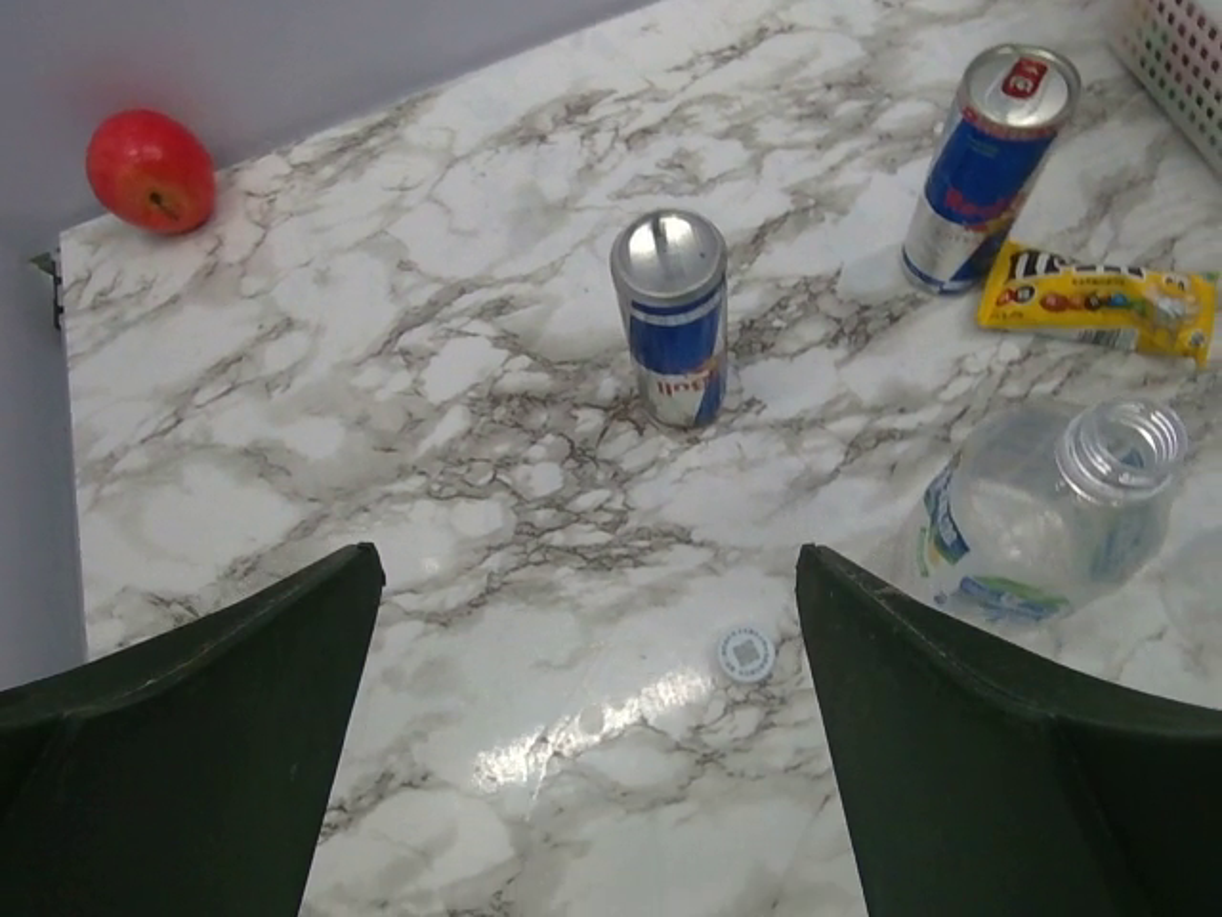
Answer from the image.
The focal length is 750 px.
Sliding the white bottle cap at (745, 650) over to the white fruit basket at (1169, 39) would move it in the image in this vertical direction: up.
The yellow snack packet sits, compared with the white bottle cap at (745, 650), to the right in the photo.
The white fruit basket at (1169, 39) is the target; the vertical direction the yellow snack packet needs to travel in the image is up.
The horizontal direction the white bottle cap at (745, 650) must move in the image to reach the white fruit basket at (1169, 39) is right.
